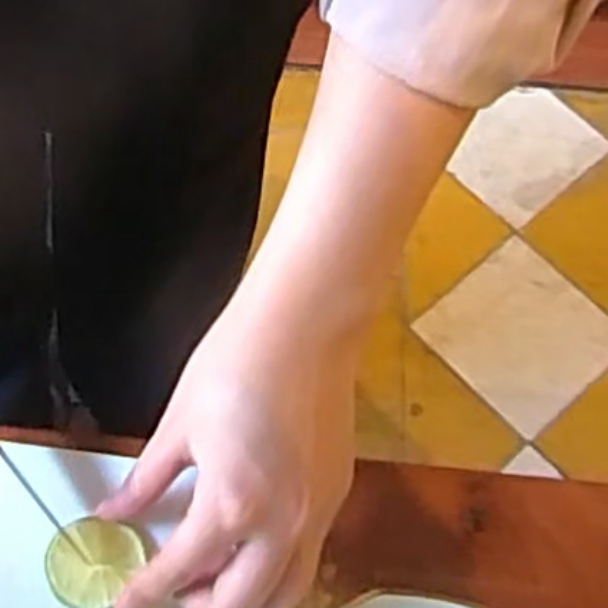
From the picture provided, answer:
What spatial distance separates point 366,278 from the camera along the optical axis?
1.136 feet

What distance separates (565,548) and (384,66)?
0.746 ft

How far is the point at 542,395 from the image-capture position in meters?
1.259

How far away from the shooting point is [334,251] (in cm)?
33.8

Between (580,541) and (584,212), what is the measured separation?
39.97 inches

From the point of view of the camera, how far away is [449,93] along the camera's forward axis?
0.320 meters

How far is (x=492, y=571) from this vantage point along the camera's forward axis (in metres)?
0.417

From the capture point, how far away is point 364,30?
0.317m

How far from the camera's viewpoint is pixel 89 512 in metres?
0.395

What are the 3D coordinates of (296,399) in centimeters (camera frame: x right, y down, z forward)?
(-0.3, 3.4, 34.3)

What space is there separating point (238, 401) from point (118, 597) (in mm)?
104

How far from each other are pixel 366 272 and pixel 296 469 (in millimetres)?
73

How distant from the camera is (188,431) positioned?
0.355m

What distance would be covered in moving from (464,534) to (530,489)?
3.7 cm

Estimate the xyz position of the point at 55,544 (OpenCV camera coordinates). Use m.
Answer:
(-0.101, 0.098, 0.383)

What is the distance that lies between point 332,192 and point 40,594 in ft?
0.648

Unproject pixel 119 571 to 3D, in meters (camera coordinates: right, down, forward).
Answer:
(-0.074, 0.108, 0.382)

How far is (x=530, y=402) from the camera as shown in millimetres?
1256
